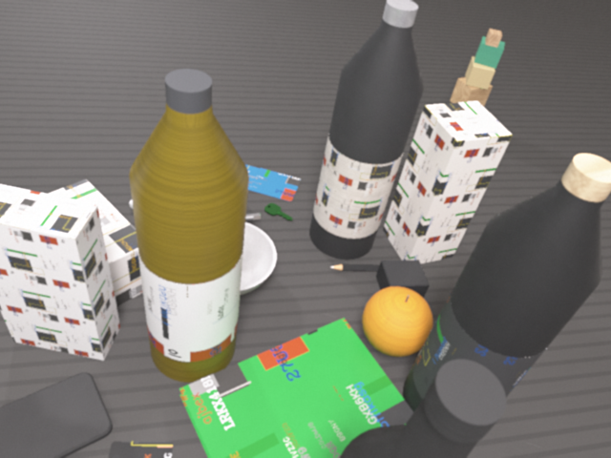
- The bottle @ <190, 232> vs the key @ <276, 211>, which is nearer the lens?
a) the key b) the bottle
- b) the bottle
- Measured from the camera, is the box @ <45, 268> farther than the spot at <405, 407>?
a) Yes b) No
- b) No
- which one closer to camera, the spot at <203, 51> or the spot at <498, 167>?
a) the spot at <498, 167> b) the spot at <203, 51>
- a) the spot at <498, 167>
- Need the closer of the spot at <335, 244> and the spot at <232, 317> to the camera.
a) the spot at <335, 244> b) the spot at <232, 317>
- b) the spot at <232, 317>
- How far is the bottle @ <190, 232> away from the key @ <276, 211>?
a) 13.5 inches b) 61.9 inches c) 28.9 inches
- a) 13.5 inches
- Could you tell me how far apart the box @ <45, 268> and the spot at <335, 244> really are?
a) 13.3 inches b) 21.0 inches c) 8.4 inches d) 5.3 inches
- a) 13.3 inches
- Along the viewing direction, how far away is the spot at <156, 325>?
a) 18.8 inches b) 27.8 inches
- a) 18.8 inches
- Estimate the camera's range to the spot at <271, 381>.
a) 3.3 inches b) 6.1 inches c) 11.2 inches d) 20.8 inches
- d) 20.8 inches
